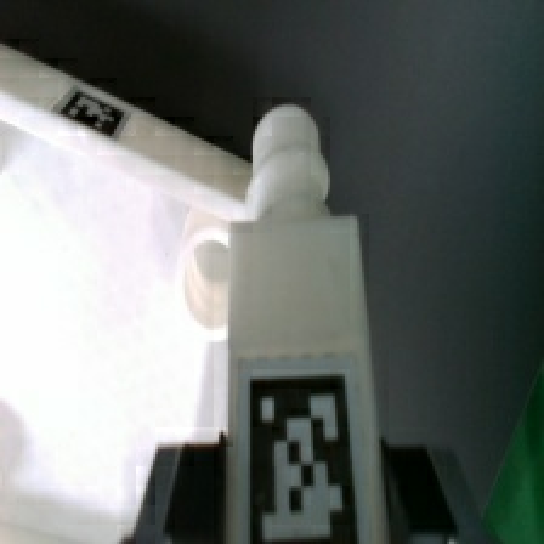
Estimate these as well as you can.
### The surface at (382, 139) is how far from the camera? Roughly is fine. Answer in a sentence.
The camera is separated from the surface at (382, 139) by 8 inches.

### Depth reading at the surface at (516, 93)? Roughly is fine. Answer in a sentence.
The camera's distance to the surface at (516, 93) comes out to 8 inches.

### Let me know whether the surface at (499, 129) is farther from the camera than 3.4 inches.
Yes.

